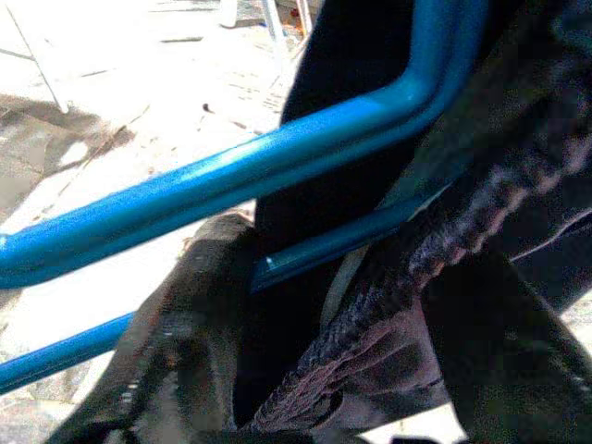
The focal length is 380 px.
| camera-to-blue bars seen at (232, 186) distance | 5.8 centimetres |
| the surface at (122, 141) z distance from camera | 100.5 centimetres |
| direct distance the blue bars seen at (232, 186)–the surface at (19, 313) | 91.0 centimetres |
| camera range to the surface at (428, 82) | 6.5 centimetres |
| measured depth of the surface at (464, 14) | 6.0 centimetres |
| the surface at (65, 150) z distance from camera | 96.6 centimetres |
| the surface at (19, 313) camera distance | 75.7 centimetres |
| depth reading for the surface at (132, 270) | 85.3 centimetres |
